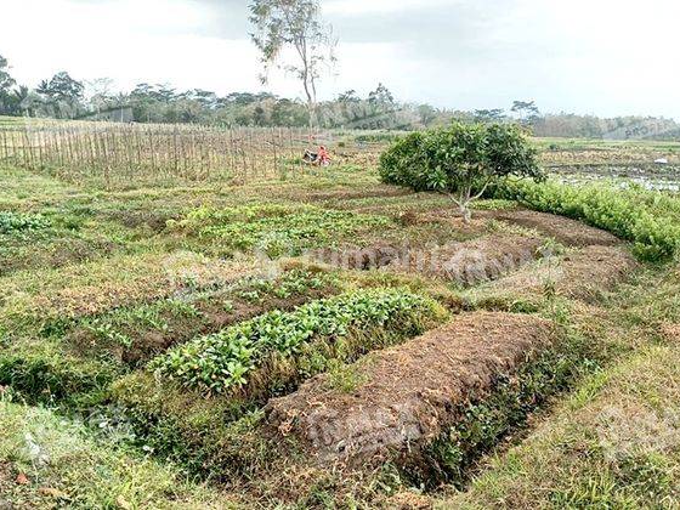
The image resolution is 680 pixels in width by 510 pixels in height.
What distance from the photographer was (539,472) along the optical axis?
458cm

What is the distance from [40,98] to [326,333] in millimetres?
64414

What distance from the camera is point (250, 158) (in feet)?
99.3

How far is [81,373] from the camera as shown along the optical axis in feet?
21.2

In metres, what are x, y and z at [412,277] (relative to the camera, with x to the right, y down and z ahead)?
(1.15, 0.36, 9.92)

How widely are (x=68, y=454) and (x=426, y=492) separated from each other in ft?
8.97

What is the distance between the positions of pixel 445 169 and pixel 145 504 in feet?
35.0

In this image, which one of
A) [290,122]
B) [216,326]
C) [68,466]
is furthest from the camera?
[290,122]

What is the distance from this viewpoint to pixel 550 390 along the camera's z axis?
673 cm

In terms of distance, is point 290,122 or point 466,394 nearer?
point 466,394

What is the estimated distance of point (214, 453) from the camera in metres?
5.28

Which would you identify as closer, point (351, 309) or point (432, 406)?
point (432, 406)

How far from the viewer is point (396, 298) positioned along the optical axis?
26.1 ft

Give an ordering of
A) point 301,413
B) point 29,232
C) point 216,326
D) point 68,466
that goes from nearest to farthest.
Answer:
point 68,466, point 301,413, point 216,326, point 29,232

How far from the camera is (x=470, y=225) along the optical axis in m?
14.0

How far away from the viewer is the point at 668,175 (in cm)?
2953

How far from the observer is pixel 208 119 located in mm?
55149

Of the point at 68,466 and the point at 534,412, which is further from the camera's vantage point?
the point at 534,412

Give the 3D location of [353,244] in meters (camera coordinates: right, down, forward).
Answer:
(0.27, -0.19, 11.81)

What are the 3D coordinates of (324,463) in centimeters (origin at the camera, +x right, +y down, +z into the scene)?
(-12, 161, 487)

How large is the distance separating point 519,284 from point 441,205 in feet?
26.1

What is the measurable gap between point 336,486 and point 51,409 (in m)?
2.94

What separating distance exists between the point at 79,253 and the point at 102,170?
552 inches
